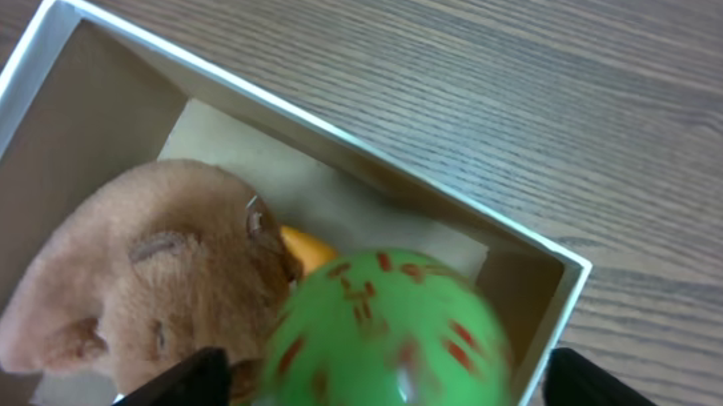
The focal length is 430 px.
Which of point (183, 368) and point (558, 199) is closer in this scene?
point (183, 368)

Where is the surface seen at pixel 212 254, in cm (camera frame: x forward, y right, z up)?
(14.0, -4.7, -1.7)

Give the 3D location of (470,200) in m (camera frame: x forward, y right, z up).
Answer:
(0.133, 0.034, 0.001)

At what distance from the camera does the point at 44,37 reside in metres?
0.135

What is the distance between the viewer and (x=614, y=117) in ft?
0.766

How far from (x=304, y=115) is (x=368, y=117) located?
0.106 meters

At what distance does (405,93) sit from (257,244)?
128mm

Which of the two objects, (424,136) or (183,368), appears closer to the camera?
(183,368)

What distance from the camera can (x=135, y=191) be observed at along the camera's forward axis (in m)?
0.155

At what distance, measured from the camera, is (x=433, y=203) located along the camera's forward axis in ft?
0.566

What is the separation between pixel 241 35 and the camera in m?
0.239

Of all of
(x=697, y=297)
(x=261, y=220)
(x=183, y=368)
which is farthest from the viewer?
(x=697, y=297)

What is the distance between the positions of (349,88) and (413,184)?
104mm

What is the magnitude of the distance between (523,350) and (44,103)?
175 mm

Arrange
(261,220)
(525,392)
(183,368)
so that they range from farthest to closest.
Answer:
(261,220), (525,392), (183,368)

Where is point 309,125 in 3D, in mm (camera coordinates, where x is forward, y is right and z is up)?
(138, -16, 24)

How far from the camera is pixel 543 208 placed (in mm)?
231

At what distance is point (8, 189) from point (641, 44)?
11.84 inches

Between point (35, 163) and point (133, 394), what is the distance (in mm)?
122

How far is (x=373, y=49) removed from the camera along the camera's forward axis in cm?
23.8

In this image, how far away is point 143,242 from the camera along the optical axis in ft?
0.466

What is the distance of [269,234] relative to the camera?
0.156m

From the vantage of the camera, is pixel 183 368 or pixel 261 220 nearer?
pixel 183 368
